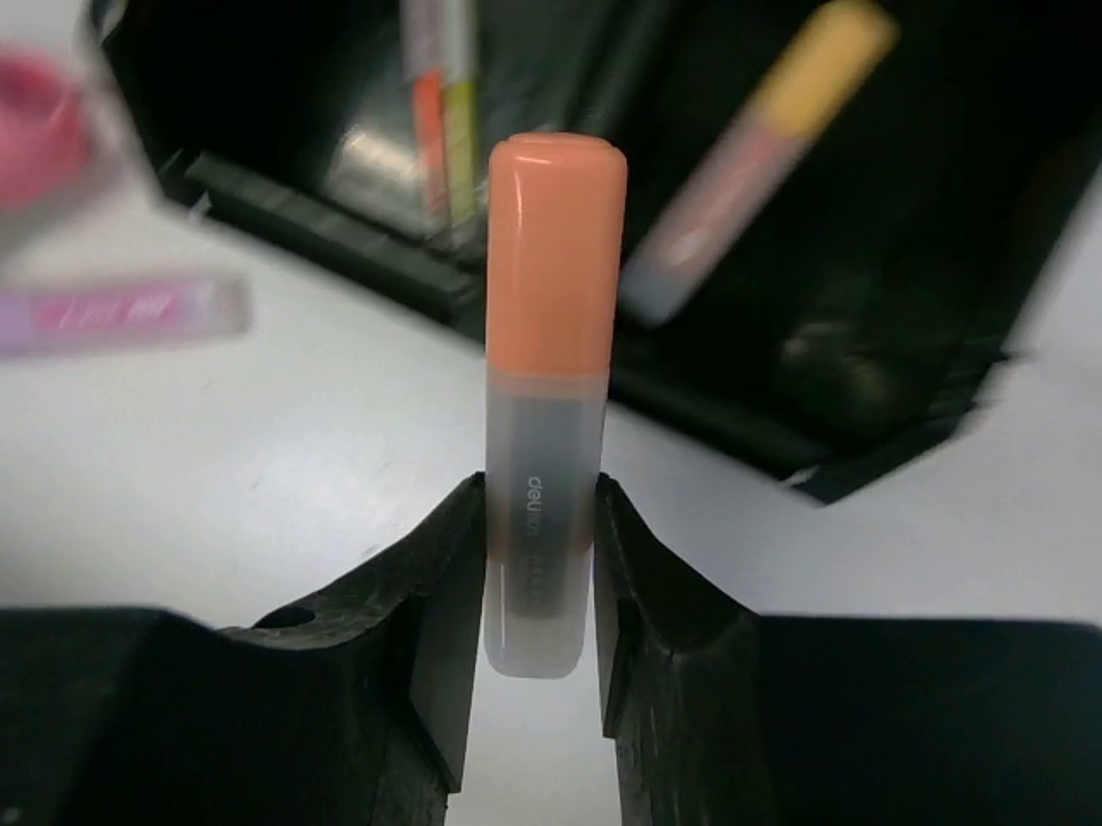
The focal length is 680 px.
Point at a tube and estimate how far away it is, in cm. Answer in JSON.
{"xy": [557, 184], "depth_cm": 11.1}
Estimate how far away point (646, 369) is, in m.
0.207
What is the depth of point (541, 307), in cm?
11.8
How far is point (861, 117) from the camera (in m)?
0.224
